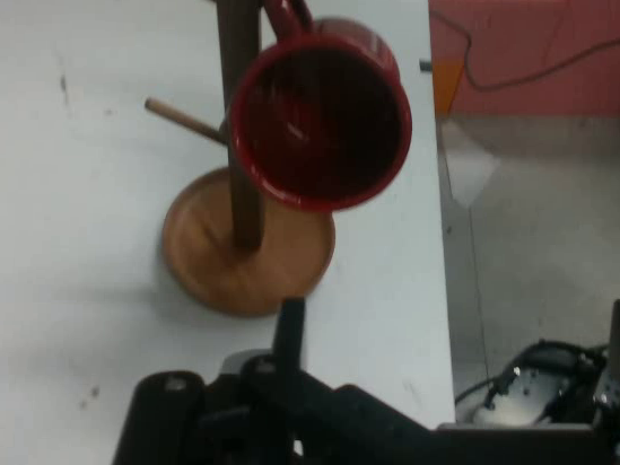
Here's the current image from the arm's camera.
**If pixel rows were numbered from the bottom of the photo upward, which of the wooden mug tree or the red mug would sit on a lower-numbered row? Return JSON.**
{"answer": "the wooden mug tree"}

**Which of the red mug or the wooden mug tree would a wiper moving downward from the image's top border reach sooner? Return JSON.**
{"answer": "the red mug"}

